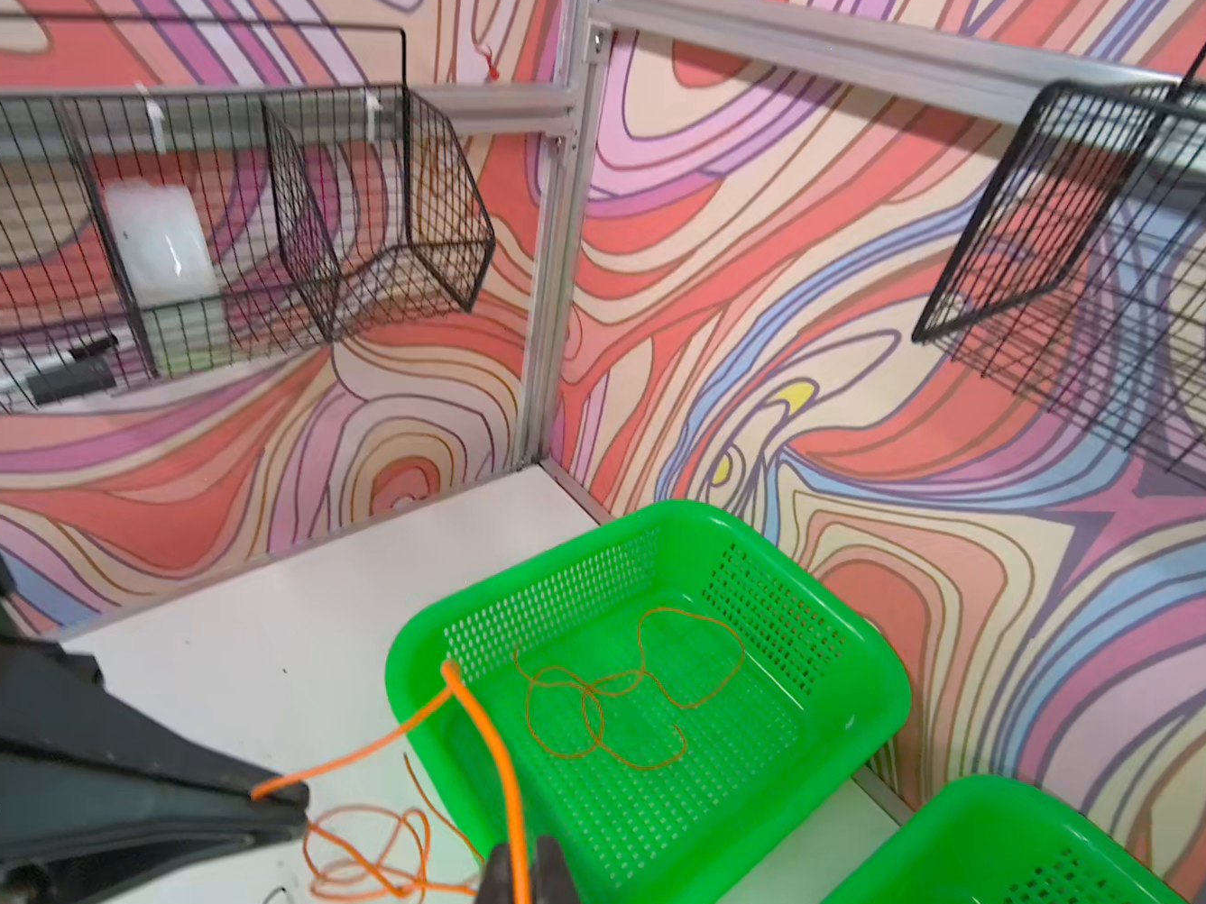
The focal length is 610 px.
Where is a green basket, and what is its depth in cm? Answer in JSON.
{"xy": [667, 834], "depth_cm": 47.0}
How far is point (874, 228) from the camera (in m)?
0.433
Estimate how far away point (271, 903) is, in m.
0.419
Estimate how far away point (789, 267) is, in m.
0.491
